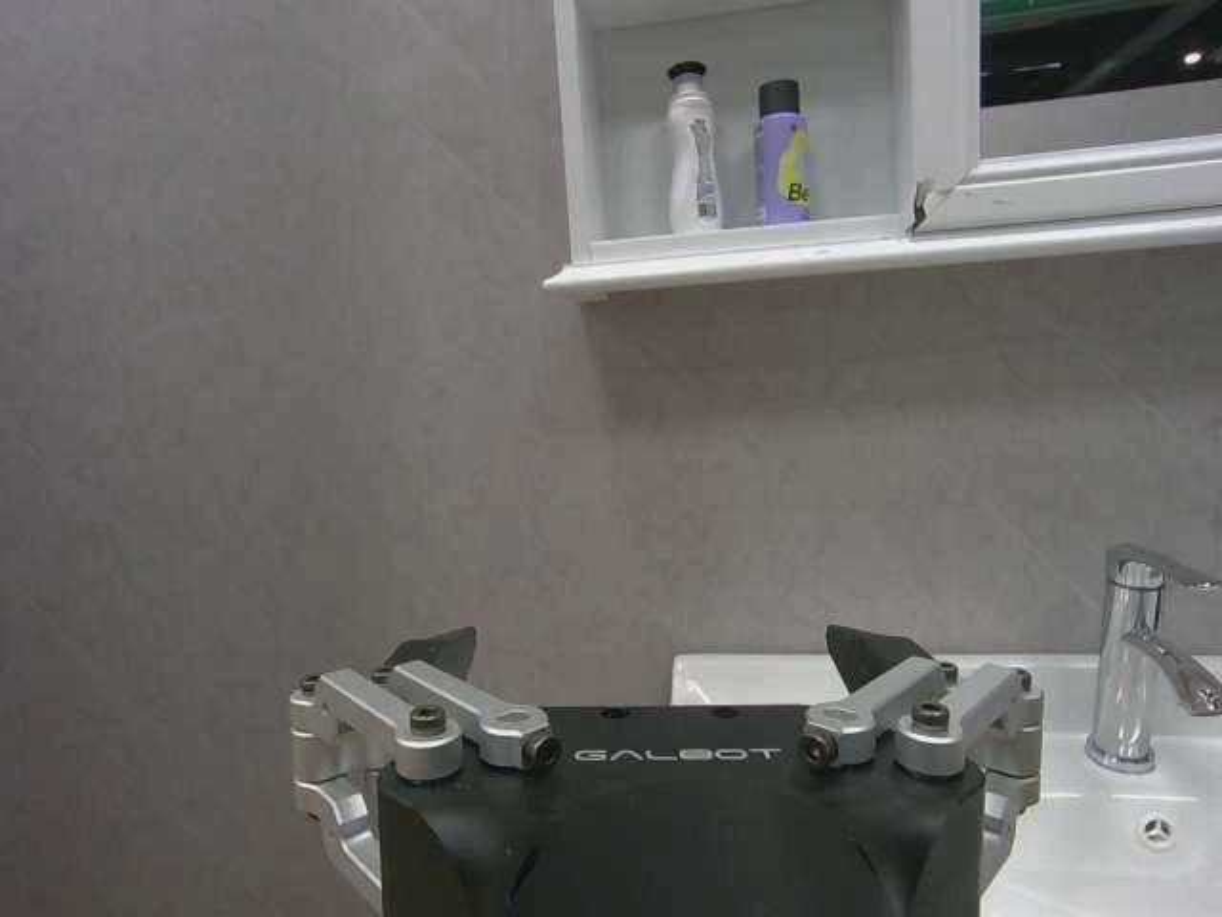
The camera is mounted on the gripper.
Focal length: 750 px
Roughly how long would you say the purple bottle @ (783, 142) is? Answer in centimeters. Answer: Approximately 11.7 cm.
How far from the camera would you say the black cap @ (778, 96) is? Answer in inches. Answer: I'd estimate 24.1 in.
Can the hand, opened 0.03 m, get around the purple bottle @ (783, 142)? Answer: Nope
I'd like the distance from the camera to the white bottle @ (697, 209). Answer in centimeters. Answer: 63.1 cm.
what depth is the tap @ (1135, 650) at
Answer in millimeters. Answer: Estimated at 604 mm.
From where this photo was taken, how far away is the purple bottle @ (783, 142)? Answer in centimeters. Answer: That's 61.0 cm.
